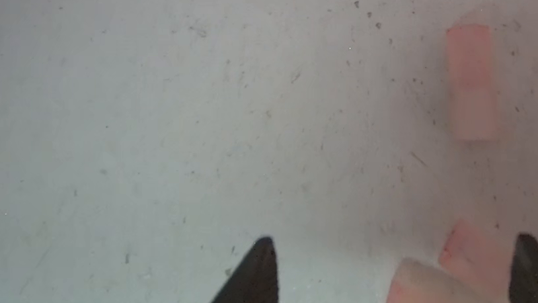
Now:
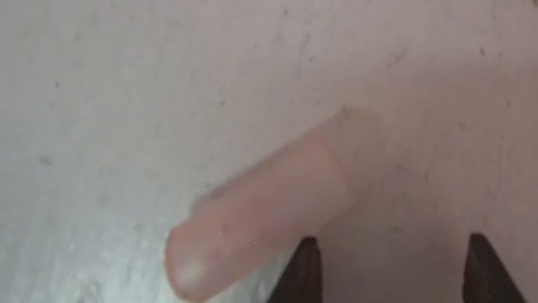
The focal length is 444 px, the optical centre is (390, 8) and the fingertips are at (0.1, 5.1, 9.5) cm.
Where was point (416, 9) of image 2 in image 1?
[304, 44]
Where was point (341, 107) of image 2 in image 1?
[265, 113]
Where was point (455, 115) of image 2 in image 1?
[335, 105]
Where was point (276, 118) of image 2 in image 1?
[228, 126]
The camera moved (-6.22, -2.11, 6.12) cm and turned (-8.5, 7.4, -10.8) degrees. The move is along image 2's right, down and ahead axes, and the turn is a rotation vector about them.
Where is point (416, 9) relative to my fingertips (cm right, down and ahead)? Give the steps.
Same point in image 1: (304, 44)
Lens distortion: small
With the camera's turn undone = (304, 44) rotated by (8.5, -7.4, 10.8) degrees = (243, -45)
Disparity in x = 243 - 416 = -173 px
Pixels from centre = 243 - 390 = -147 px
Depth = (focal length * move right - pixels from centre * move ahead) / disparity = (444 * (-6.22) - (-147) * 6.12) / (-173) = (-2761.68 - (-899.64)) / (-173) = -1862.04 / (-173) = 10.8 cm
Right of the camera = (x - centre x) * depth / focal length = (416 - 390) * 10.8 / 444 = 0.6 cm
Down from the camera = (y - centre y) * depth / focal length = (9 - 8) * 10.8 / 444 = 0.0 cm
From the fingertips = (right, down, depth) - fingertips = (0.6, 0.0, 10.8) - (0.1, 5.1, 9.5) = (0.5, -5.1, 1.3) cm
Between the fingers? no
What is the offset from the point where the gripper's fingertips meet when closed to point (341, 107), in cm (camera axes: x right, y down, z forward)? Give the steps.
Same point in image 1: (265, 113)
Lens distortion: small
With the camera's turn undone = (265, 113) rotated by (8.5, -7.4, 10.8) degrees = (192, 18)
Disparity in x = 192 - 341 = -149 px
Pixels from centre = 192 - 390 = -198 px
Depth = (focal length * move right - pixels from centre * move ahead) / disparity = (444 * (-6.22) - (-198) * 6.12) / (-149) = (-2761.68 - (-1211.76)) / (-149) = -1549.92 / (-149) = 10.4 cm
Right of the camera = (x - centre x) * depth / focal length = (341 - 390) * 10.4 / 444 = -1.1 cm
Down from the camera = (y - centre y) * depth / focal length = (107 - 8) * 10.4 / 444 = 2.3 cm
From the fingertips = (right, down, depth) - fingertips = (-1.1, 2.3, 10.4) - (0.1, 5.1, 9.5) = (-1.2, -2.8, 0.9) cm
Between the fingers? no
